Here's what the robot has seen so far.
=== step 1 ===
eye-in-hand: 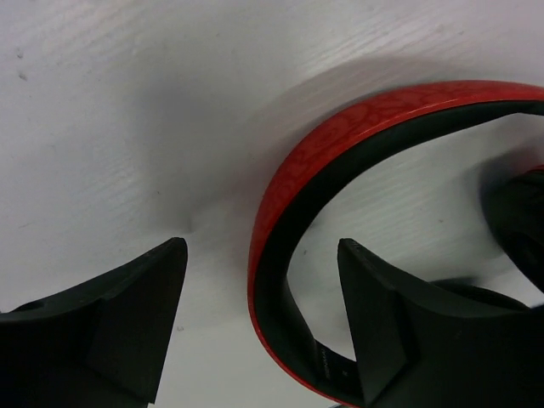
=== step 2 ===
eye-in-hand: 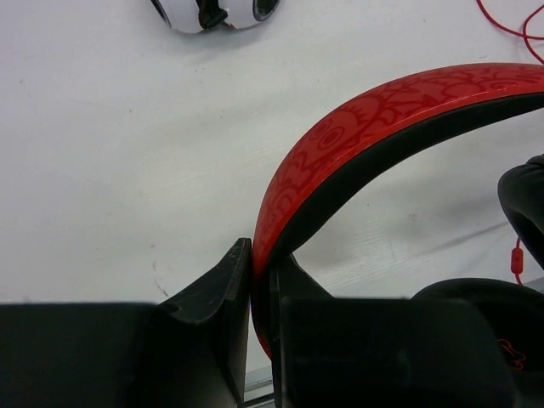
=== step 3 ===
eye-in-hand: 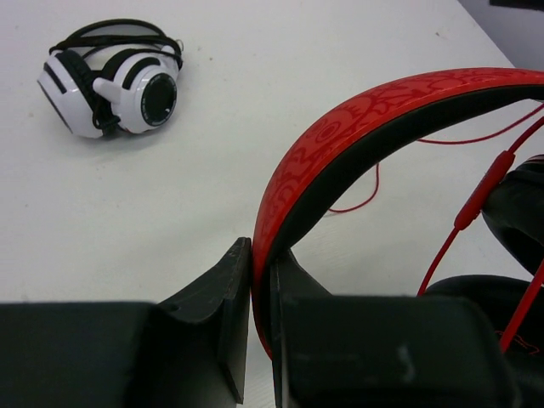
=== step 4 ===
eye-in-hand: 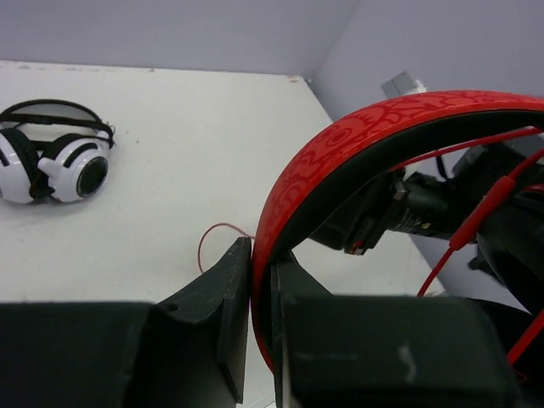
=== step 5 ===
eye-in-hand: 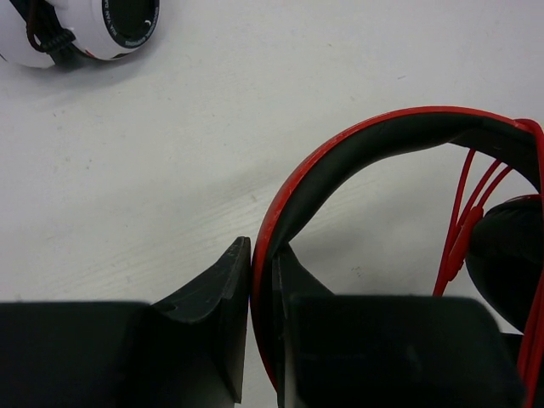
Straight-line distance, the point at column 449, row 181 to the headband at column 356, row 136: 23.8 cm.
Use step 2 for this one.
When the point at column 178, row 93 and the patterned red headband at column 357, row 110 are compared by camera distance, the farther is the point at column 178, row 93.
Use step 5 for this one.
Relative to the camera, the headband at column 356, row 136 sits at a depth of 12.8 cm.
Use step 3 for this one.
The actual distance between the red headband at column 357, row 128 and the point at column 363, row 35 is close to 57.8 cm.
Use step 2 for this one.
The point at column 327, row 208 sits 10.4 cm from the camera.
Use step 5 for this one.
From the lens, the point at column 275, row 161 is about 30.4 cm away.
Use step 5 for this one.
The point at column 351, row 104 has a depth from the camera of 32.8 cm.
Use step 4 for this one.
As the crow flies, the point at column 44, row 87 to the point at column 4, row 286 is 36.7 cm.
